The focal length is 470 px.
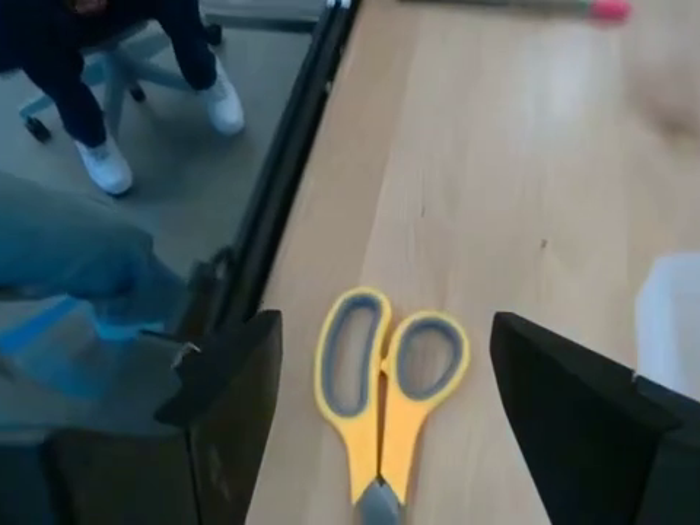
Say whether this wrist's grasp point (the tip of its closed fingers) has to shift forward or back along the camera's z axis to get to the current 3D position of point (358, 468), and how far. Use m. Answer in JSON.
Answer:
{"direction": "forward", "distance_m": 0.101}

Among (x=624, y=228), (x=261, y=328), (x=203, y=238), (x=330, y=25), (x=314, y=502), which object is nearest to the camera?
(x=261, y=328)

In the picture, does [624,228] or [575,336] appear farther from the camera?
[624,228]

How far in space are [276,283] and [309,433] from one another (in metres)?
0.083

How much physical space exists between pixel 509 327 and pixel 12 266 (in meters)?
0.636

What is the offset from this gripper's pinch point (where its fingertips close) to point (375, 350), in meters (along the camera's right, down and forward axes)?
(0.003, 0.026, 0.127)

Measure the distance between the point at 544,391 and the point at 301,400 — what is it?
167 millimetres

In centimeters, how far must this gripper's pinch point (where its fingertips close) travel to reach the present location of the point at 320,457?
13.5

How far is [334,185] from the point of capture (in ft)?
0.957

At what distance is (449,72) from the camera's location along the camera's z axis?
1.078 ft

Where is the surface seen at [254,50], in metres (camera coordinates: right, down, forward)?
(-0.304, -0.674, 1.488)

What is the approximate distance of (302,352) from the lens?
9.66 inches

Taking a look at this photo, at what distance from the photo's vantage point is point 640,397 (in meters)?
0.067

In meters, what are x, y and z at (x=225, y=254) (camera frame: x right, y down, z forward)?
(-0.072, -0.005, 0.271)

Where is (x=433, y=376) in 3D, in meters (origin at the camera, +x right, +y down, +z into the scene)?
(0.041, 0.057, 0.233)

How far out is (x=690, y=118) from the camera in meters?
0.294

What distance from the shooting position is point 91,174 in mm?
1218

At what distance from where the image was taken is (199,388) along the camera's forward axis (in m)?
0.070

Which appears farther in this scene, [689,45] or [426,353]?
[689,45]

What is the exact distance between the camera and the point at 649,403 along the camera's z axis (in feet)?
0.215

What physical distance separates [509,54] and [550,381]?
1.020 ft

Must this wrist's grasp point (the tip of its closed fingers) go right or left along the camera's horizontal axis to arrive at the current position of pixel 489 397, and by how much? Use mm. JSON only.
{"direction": "right", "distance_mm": 57}

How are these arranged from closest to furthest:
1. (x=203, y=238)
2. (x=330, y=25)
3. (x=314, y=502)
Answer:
(x=314, y=502) → (x=330, y=25) → (x=203, y=238)

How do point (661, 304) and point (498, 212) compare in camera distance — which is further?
point (498, 212)

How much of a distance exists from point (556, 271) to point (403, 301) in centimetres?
8.4

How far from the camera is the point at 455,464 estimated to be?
0.214 m

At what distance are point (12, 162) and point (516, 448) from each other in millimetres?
1665
